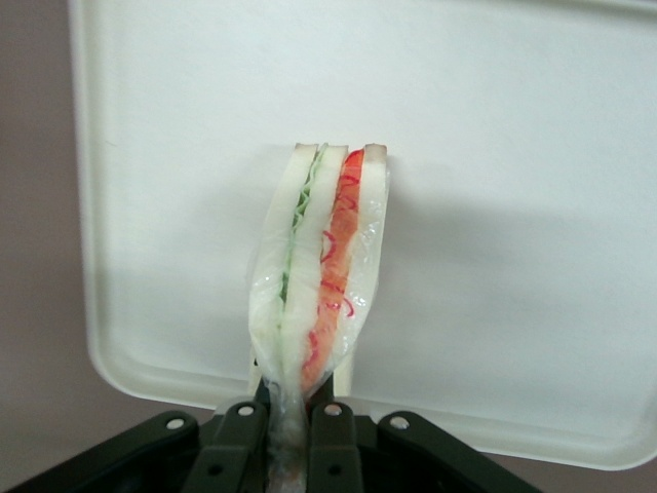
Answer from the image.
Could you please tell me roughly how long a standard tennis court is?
A standard tennis court is about 23.8 metres long.
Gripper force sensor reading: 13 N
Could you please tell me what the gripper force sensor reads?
13 N
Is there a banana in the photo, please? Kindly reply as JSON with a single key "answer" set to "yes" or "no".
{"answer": "no"}
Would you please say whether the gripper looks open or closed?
Closed on the wrapper
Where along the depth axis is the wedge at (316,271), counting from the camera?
0.139 m.
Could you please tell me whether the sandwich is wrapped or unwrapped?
Wrapped in clear plastic
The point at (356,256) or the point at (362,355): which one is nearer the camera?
The point at (356,256).
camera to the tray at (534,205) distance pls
0.221 m.
